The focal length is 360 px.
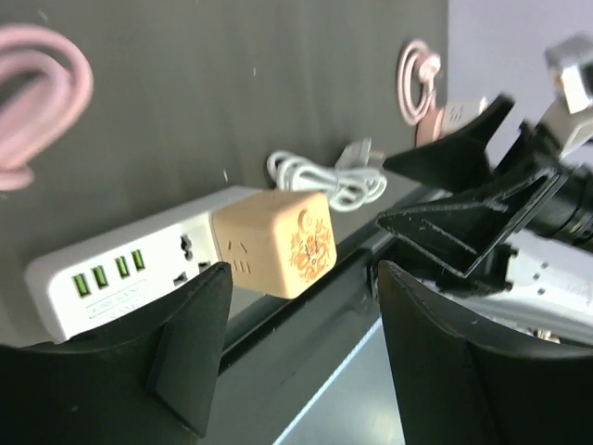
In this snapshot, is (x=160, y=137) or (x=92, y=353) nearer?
(x=92, y=353)

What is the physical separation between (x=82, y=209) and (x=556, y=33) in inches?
29.40

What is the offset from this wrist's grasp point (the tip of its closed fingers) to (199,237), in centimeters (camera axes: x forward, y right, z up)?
(8.8, -6.7, 1.0)

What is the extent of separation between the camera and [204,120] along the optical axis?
0.265 meters

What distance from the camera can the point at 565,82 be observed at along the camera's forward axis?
231 millimetres

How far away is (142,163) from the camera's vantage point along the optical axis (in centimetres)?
23.2

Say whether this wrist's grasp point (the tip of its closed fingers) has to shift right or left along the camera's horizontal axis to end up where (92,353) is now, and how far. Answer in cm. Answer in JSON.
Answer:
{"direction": "left", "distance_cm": 3.3}

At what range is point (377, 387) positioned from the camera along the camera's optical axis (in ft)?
1.890

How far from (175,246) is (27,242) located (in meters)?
0.075

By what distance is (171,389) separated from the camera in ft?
0.280

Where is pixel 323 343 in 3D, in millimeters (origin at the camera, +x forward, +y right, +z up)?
(428, 27, -142)

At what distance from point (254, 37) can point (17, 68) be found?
0.181 metres

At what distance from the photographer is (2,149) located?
14.6cm

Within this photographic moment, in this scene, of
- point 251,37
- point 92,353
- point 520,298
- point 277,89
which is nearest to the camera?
point 92,353

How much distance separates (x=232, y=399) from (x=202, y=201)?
0.182 meters

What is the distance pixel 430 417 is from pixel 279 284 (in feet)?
0.461

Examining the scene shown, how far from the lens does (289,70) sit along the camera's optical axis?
33.1 centimetres

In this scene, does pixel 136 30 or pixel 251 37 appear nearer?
pixel 136 30

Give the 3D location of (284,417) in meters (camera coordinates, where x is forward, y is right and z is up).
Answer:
(0.381, -0.017, -0.206)

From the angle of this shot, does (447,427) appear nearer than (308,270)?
Yes

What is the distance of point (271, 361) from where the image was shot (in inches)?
14.02

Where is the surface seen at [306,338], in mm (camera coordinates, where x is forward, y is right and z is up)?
(398, 6, -127)

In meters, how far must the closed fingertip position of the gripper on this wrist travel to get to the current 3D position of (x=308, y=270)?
0.083

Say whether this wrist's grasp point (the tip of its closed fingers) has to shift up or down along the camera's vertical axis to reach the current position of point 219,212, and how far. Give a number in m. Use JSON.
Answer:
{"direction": "up", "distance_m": 0.026}

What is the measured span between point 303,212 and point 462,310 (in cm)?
14.0

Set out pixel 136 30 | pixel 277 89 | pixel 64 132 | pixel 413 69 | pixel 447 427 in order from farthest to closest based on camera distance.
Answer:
pixel 413 69 → pixel 277 89 → pixel 136 30 → pixel 64 132 → pixel 447 427

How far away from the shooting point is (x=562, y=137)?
0.814ft
